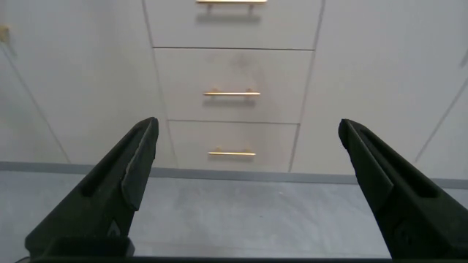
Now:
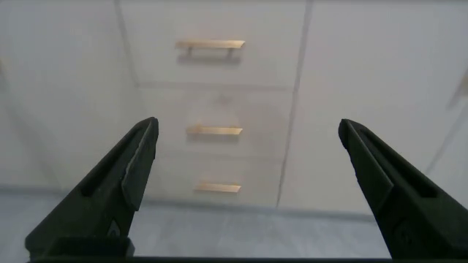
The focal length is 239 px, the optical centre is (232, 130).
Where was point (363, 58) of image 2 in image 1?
[382, 14]
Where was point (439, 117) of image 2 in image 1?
[451, 74]
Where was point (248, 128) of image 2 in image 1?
[265, 91]
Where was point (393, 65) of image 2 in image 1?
[411, 21]
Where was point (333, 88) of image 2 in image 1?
[351, 46]
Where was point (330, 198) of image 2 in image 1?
[340, 160]
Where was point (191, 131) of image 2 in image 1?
[208, 97]
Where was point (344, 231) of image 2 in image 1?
[352, 192]
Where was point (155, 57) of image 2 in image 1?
[174, 17]
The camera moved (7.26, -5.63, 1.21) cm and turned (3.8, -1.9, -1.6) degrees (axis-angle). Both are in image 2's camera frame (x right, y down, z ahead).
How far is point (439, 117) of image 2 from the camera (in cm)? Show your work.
Same point in image 1: (451, 74)
Lens distortion: small
With the camera's turn undone = (451, 74) rotated by (-3.8, 1.9, 1.6) degrees = (464, 95)
Parallax in x = 464 - 439 = 25 px
Pixels from centre = 464 - 232 = 232 px
Depth = (focal length × move right - pixels from centre × move ahead) / parallax = (239 × 7.26 - 232 × 1.21) / 25 = (1735.14 - 280.72) / 25 = 1454.42 / 25 = 58.2 cm
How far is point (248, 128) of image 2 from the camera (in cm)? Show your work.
Same point in image 1: (265, 91)
Lens distortion: small
With the camera's turn undone = (265, 91) rotated by (-3.8, 1.9, 1.6) degrees = (274, 108)
Parallax in x = 274 - 248 = 26 px
Pixels from centre = 274 - 232 = 42 px
Depth = (focal length × move right - pixels from centre × move ahead) / parallax = (239 × 7.26 - 42 × 1.21) / 26 = (1735.14 - 50.82) / 26 = 1684.32 / 26 = 64.8 cm
